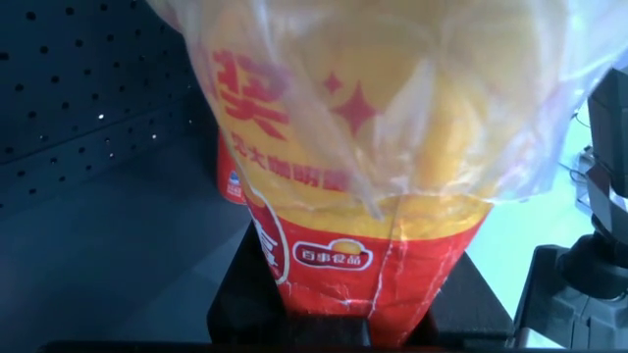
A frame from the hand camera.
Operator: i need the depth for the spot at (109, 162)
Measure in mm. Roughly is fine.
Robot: 337 millimeters
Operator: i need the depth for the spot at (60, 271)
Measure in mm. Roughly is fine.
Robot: 264 millimeters
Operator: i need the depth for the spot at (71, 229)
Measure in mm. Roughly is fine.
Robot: 290 millimeters
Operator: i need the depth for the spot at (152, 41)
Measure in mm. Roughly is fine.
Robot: 301 millimeters
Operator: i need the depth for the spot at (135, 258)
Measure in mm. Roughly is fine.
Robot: 288 millimeters
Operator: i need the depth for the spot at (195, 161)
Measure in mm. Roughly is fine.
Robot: 388 millimeters
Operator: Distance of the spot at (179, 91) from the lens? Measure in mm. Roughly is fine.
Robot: 362 millimeters
